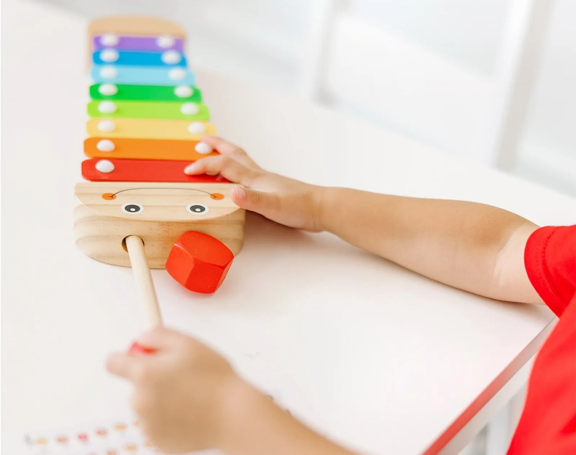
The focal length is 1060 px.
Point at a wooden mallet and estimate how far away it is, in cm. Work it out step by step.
Position in the image: (143, 288)
Edge pixels: (136, 235), (151, 353)
Size in pixels = √((151 − 136)² + (353 − 235)²) = 119 px
True size ≈ 8.5 cm
Depth = focal length × true size / size in pixels = 1060 × 8.5 / 119 = 75.7 cm
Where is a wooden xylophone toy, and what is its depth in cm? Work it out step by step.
Position in the image: (150, 162)
Edge pixels: (122, 17), (185, 286)
Size in pixels = √((185 − 122)² + (286 − 17)²) = 276 px
True size ≈ 22.7 cm
Depth = focal length × true size / size in pixels = 1060 × 22.7 / 276 = 87.2 cm
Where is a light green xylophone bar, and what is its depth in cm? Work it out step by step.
Position in the image: (149, 110)
Edge pixels: (88, 108), (209, 112)
Size in pixels = √((209 − 88)² + (112 − 108)²) = 121 px
True size ≈ 10.8 cm
Depth = focal length × true size / size in pixels = 1060 × 10.8 / 121 = 94.6 cm
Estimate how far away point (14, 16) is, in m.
1.136
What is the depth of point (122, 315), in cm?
77.6
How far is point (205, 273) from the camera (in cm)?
79.7
